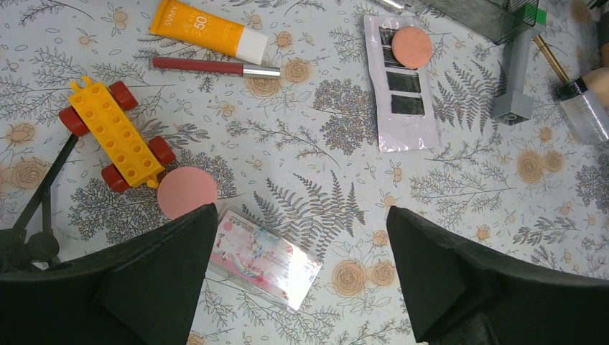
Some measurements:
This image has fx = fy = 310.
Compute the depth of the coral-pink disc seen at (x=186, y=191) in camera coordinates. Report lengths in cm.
The depth is 29 cm.
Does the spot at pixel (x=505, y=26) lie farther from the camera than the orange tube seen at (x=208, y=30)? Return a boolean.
True
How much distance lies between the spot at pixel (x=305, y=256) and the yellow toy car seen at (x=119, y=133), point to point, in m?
About 0.21 m.
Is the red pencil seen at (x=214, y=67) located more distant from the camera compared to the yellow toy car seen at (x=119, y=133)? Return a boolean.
True
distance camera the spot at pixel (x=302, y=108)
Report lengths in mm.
Roughly 347 mm from the viewpoint.
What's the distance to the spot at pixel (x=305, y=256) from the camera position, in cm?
32 cm.
